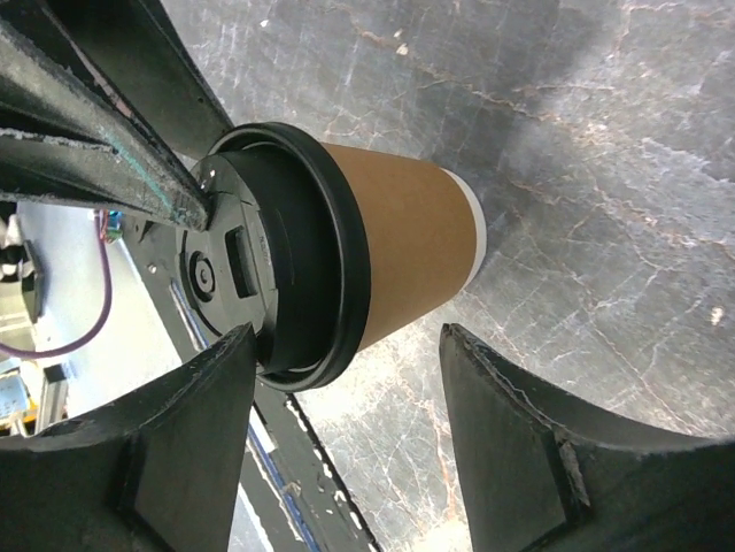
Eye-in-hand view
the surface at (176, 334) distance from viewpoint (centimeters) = 43.5
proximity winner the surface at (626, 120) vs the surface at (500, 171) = surface at (626, 120)
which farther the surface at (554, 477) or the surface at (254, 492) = surface at (254, 492)
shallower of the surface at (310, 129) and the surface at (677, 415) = surface at (677, 415)
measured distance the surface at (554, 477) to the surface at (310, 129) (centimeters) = 24.4
